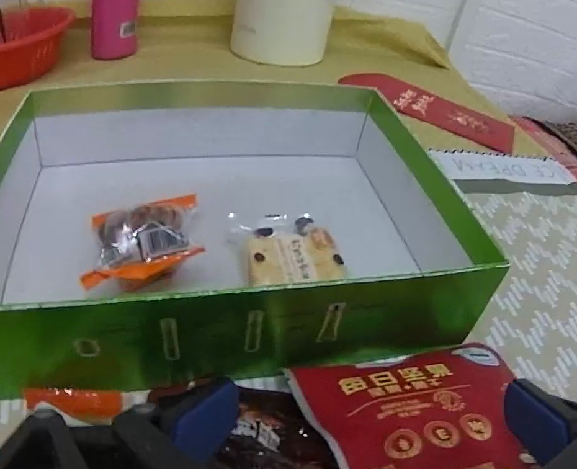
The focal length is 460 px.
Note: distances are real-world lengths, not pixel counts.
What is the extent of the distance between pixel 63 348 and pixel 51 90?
0.684ft

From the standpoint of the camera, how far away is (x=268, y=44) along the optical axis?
0.550m

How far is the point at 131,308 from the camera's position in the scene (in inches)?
6.64

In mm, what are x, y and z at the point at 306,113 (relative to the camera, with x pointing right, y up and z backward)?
(12, 96, -360)

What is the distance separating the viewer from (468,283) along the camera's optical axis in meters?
0.210

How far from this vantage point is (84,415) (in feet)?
0.604

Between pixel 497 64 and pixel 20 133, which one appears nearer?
pixel 20 133

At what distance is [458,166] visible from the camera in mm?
419

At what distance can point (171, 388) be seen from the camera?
21.1cm

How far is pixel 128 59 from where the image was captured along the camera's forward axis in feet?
1.767

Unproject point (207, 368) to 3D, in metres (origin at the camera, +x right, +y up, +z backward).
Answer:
(-0.039, -0.061, -0.207)

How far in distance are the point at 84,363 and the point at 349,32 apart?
0.615 m

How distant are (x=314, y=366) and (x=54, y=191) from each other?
23.6 cm

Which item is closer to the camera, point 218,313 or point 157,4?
point 218,313

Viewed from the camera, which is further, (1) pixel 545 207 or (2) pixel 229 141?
(1) pixel 545 207

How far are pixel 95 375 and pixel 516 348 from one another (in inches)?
9.46

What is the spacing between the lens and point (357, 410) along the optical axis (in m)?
0.181

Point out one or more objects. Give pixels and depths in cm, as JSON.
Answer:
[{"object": "green box", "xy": [216, 330], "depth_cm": 18.9}, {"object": "red nut pouch", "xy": [414, 429], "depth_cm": 17.0}]
